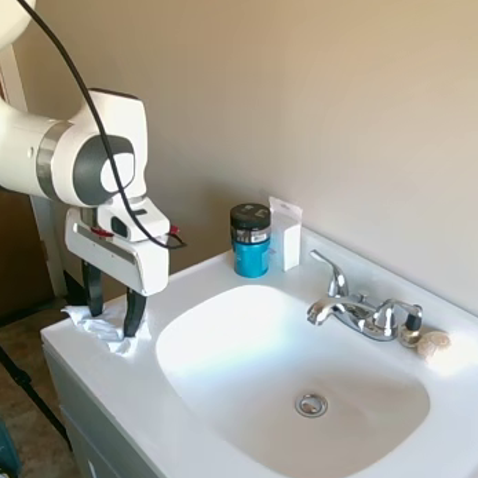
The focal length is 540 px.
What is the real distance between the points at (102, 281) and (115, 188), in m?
0.239
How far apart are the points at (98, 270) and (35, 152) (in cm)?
25.8
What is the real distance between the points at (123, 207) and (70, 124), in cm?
13.1
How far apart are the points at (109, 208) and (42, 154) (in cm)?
12.5
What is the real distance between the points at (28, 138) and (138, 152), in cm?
13.6
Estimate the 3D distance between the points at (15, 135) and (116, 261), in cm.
21.1
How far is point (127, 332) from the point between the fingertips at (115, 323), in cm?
4.9
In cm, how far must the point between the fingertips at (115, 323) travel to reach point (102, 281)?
6.7
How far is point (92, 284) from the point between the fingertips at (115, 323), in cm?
6.8
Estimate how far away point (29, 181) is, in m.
0.621
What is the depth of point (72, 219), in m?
0.807
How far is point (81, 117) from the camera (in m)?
0.636
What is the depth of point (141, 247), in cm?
71.5
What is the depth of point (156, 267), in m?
0.733
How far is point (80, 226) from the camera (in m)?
0.802
